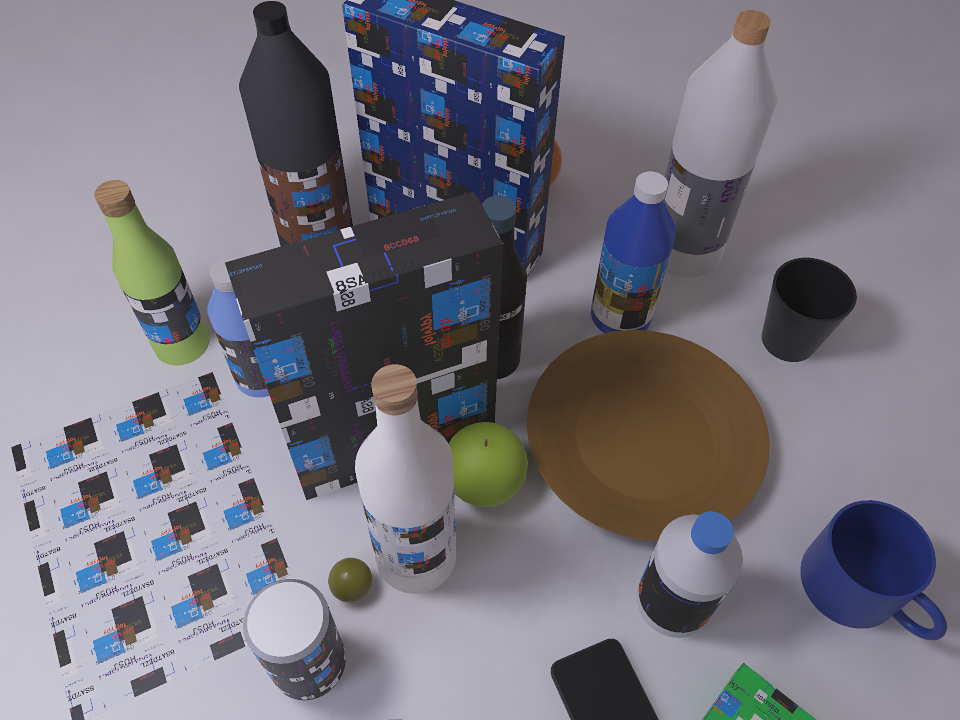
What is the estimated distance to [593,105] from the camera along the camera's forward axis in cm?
120.2

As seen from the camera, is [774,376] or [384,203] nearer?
[774,376]

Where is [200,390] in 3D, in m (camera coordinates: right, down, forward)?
(-0.296, 0.032, 0.940)

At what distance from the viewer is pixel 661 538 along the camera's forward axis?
0.730 m

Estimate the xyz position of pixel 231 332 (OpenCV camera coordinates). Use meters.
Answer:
(-0.235, -0.026, 0.840)

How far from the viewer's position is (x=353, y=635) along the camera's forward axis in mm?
797

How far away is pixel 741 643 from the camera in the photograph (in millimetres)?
797

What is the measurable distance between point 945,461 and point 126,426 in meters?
0.839

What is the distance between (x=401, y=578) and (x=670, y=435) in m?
0.314

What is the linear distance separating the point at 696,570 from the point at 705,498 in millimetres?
176

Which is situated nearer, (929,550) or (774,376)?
(929,550)

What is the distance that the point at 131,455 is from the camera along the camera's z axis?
896 mm

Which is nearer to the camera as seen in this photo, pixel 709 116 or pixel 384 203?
pixel 709 116

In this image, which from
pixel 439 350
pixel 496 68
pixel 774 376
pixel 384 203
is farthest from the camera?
pixel 384 203

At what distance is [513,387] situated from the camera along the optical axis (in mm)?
947

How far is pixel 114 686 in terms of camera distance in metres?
0.770

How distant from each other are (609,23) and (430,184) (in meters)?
0.515

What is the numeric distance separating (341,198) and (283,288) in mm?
354

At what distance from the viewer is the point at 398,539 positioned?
2.346 ft

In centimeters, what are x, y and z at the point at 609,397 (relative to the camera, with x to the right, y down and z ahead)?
(13.7, 4.0, 93.6)

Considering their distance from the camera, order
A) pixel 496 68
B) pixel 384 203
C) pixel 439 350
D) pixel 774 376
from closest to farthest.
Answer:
pixel 439 350
pixel 496 68
pixel 774 376
pixel 384 203

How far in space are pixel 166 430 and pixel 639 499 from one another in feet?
1.591

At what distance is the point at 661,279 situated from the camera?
0.921 meters
